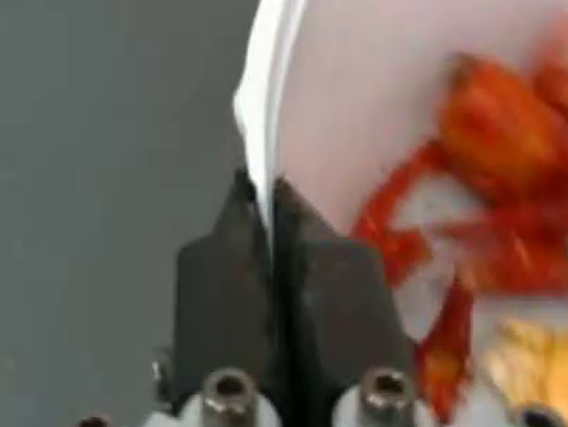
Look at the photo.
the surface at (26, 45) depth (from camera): 9 inches
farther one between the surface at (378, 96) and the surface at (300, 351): The surface at (378, 96)
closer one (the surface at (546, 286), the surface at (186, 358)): The surface at (186, 358)
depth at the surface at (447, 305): 9 inches
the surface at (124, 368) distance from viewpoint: 8 inches
